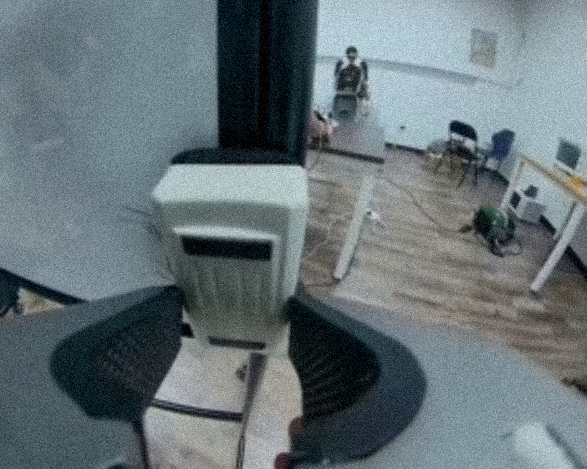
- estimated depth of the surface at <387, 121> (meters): 3.60
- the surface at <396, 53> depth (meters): 2.86
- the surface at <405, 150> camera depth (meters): 3.82
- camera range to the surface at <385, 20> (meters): 2.56
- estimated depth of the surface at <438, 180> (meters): 2.85
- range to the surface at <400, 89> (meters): 3.21
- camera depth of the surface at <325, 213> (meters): 1.92
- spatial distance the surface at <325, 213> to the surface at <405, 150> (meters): 2.86
